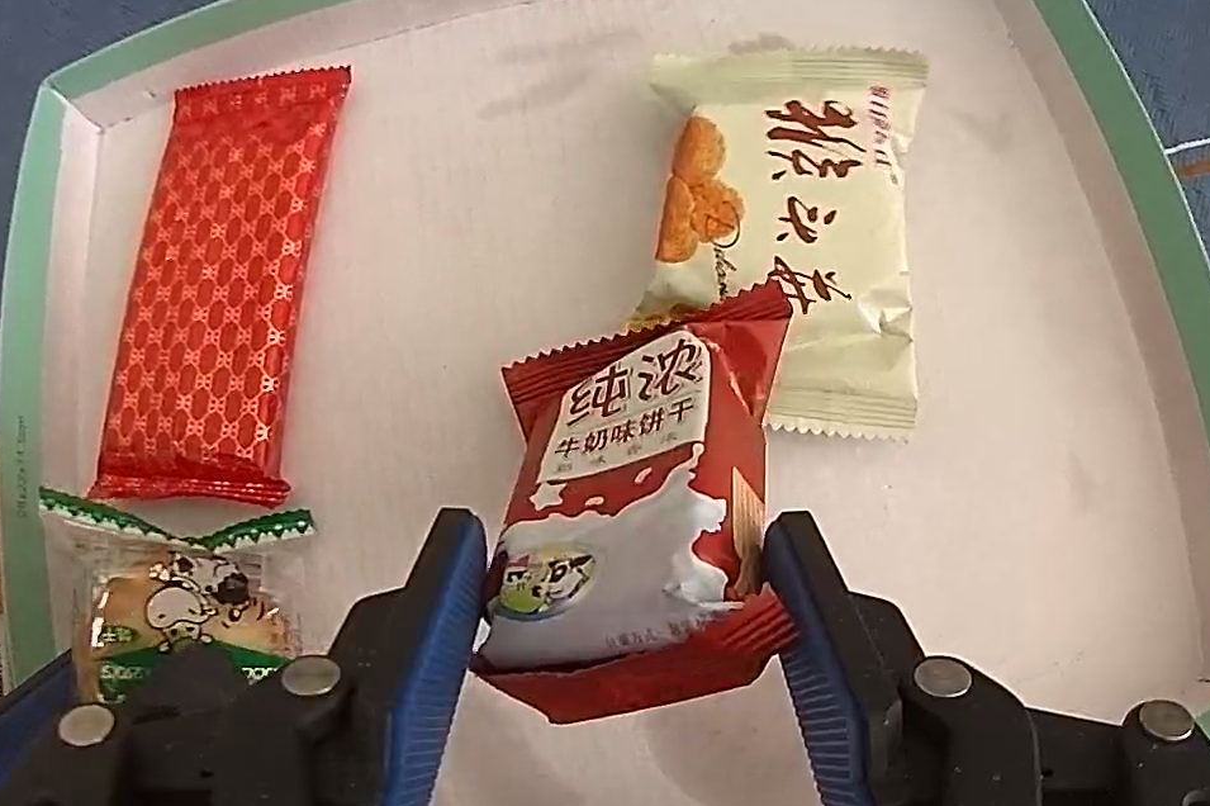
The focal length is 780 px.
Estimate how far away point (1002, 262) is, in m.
0.176
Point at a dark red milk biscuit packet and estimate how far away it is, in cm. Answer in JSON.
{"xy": [635, 497], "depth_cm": 11.5}
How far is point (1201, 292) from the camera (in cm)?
14.5
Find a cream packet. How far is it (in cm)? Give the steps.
Location: (803, 243)
Opposite edges: (656, 237), (907, 243)
Apparent size = √((907 − 656)² + (243 − 237)²) = 251 px
True size ≈ 5.5 cm
Depth = focal length × true size / apparent size = 780 × 5.5 / 251 = 17.1 cm
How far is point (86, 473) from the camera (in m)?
0.175
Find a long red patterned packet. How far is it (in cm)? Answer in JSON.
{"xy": [219, 295], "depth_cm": 17.5}
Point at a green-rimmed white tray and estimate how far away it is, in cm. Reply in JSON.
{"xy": [1043, 276], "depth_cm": 17.4}
